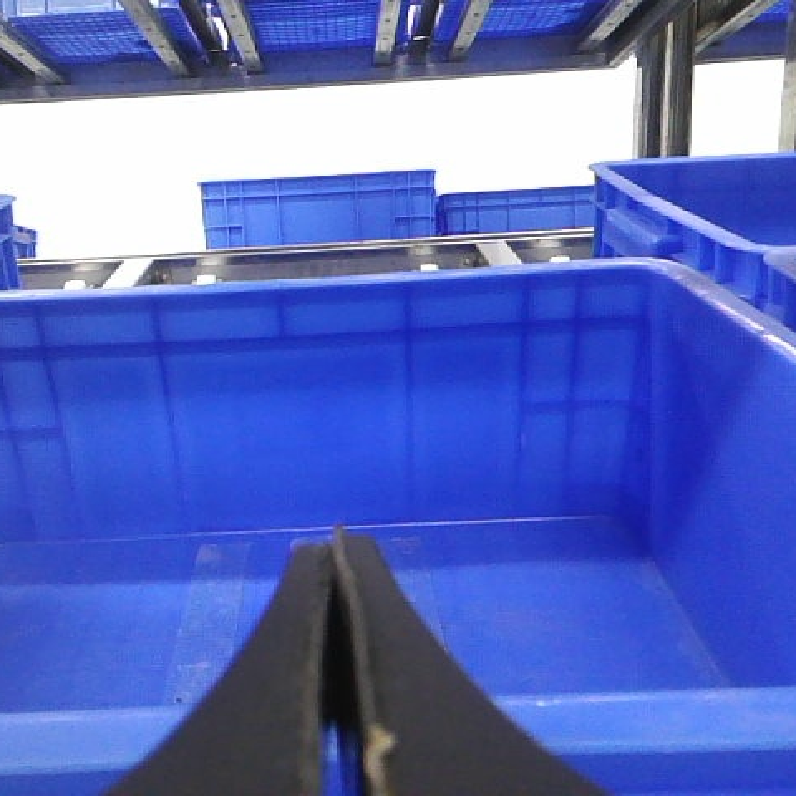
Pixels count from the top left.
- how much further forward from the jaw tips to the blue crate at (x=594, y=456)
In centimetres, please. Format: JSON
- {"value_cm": 34.3}
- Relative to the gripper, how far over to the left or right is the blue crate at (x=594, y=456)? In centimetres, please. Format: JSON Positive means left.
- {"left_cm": -15.9}
